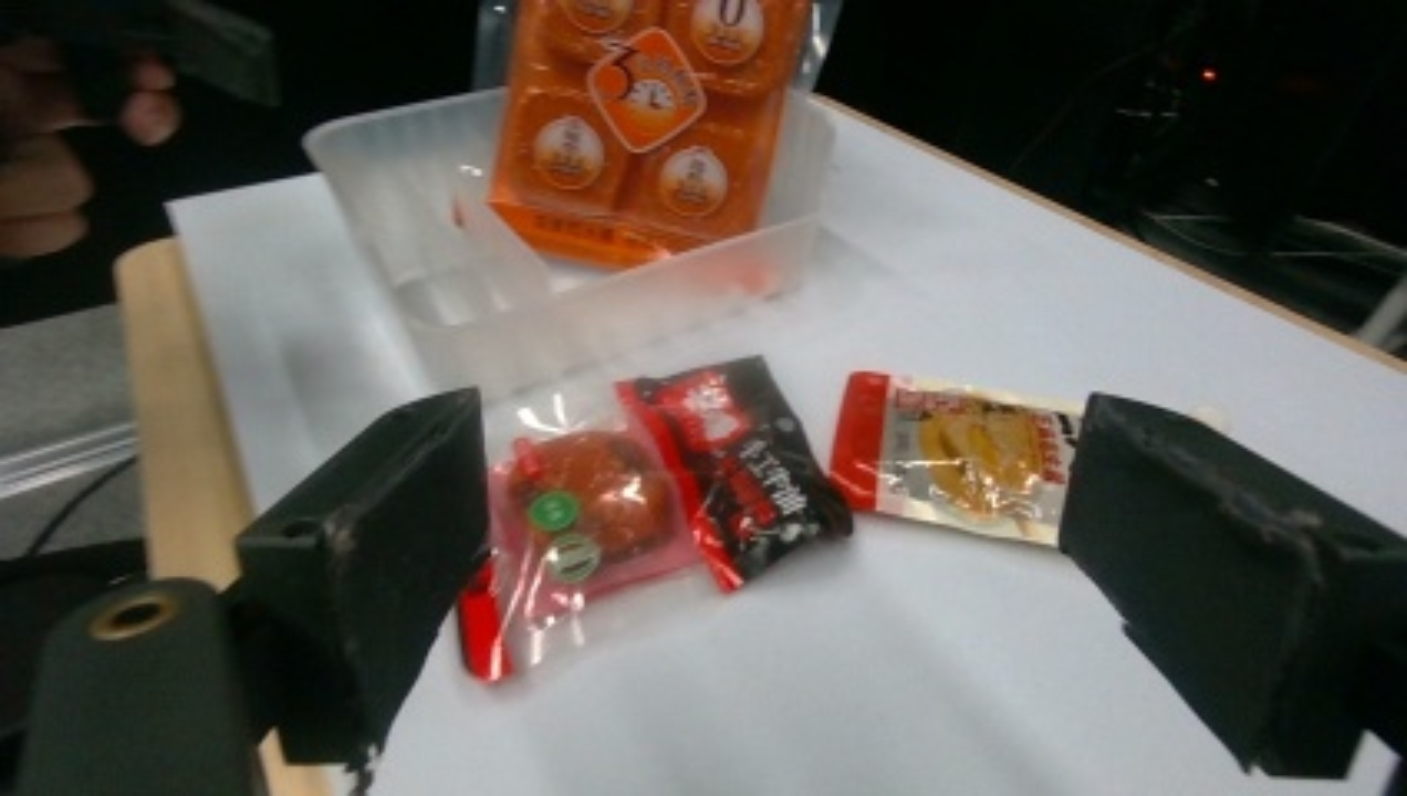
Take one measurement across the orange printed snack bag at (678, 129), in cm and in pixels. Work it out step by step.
Physical size ~ 14.3 cm
Endpoints: (507, 102), (773, 144)
Size in the image = sqrt((773 - 507)**2 + (144 - 102)**2) = 269 px
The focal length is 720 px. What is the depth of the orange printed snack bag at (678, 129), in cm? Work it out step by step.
Distance = focal length * physical size / size in the image = 720 * 14.3 / 269 = 38.3 cm
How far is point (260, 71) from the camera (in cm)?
24.7
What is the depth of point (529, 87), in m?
0.38
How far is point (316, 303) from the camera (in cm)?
39.5
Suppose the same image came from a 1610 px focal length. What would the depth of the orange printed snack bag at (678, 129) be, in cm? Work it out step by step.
Distance = focal length * physical size / size in the image = 1610 * 14.3 / 269 = 85.6 cm
